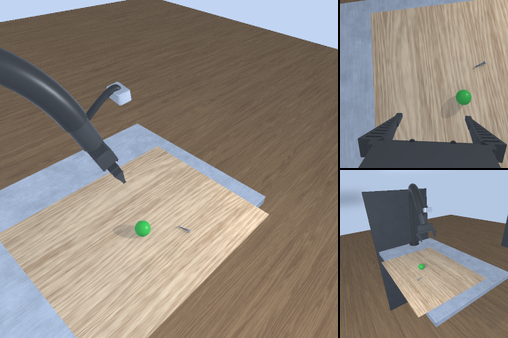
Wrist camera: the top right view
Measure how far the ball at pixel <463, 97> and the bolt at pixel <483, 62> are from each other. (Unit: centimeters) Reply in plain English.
Measured point to point, the ball at pixel <463, 97> and the bolt at pixel <483, 62> are 12.3 cm apart.
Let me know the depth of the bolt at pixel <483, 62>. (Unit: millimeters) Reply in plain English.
The distance between the lens and the bolt at pixel <483, 62> is 330 mm.
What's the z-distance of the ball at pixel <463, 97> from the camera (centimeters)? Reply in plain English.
Along the camera's viewing axis, the ball at pixel <463, 97> is 29.3 cm out.
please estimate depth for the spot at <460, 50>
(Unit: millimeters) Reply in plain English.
Relative to the camera, the spot at <460, 50> sits at a depth of 349 mm.
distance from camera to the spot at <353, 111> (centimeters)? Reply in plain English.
The distance between the lens and the spot at <353, 111> is 36.3 cm.
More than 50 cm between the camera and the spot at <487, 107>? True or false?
false
